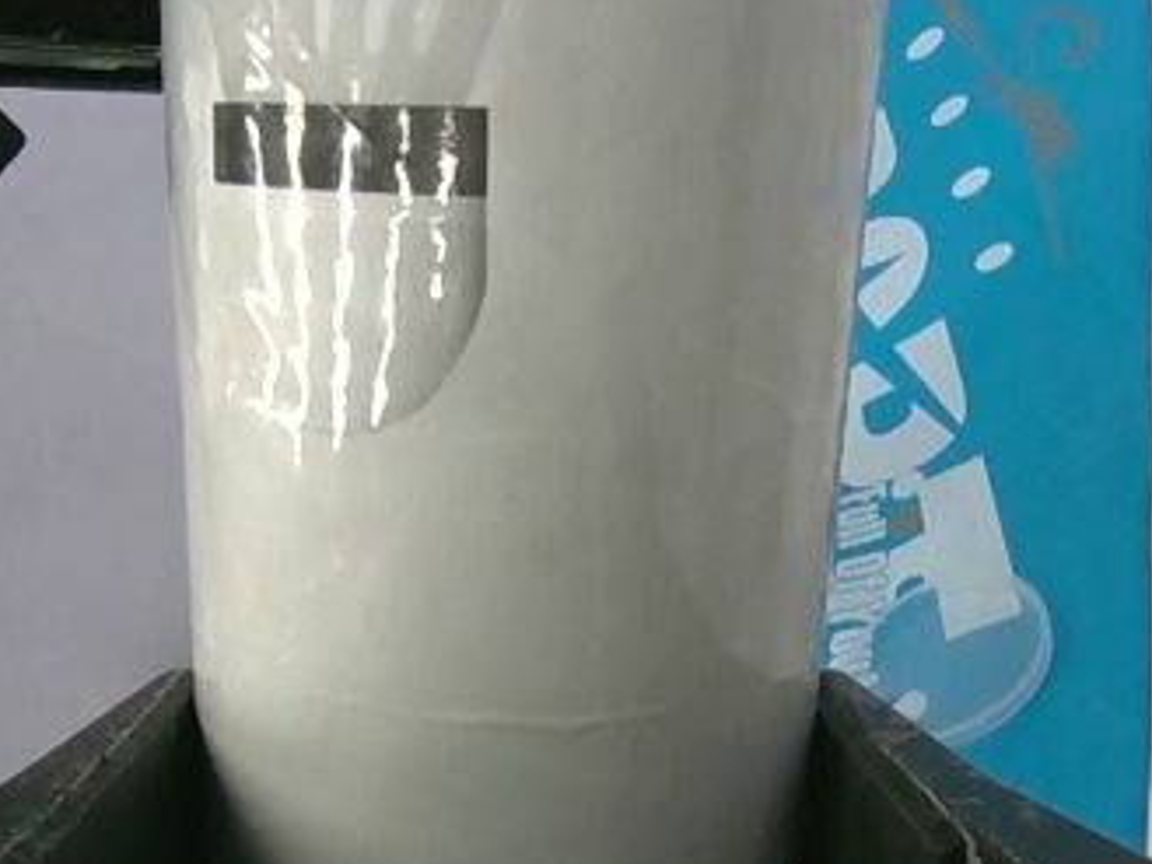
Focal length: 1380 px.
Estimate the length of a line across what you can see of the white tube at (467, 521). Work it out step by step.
Physical size ≈ 5.4 cm
Edges: (194, 521), (828, 521)
Apparent size = 828 - 194 = 634 px
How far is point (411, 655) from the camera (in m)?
0.11
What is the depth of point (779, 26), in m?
0.10
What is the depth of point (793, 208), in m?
0.10
